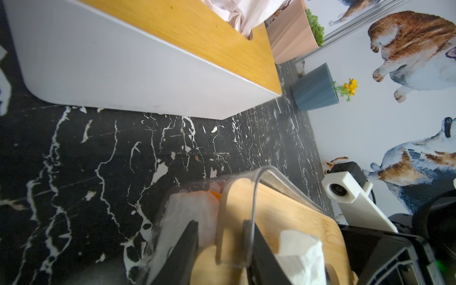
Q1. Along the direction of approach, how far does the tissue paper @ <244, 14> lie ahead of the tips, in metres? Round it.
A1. 0.13 m more.

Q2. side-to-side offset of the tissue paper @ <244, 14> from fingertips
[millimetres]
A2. Probably 22 mm to the right.

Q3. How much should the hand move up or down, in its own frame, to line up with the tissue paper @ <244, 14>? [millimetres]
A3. The gripper should go 120 mm up.

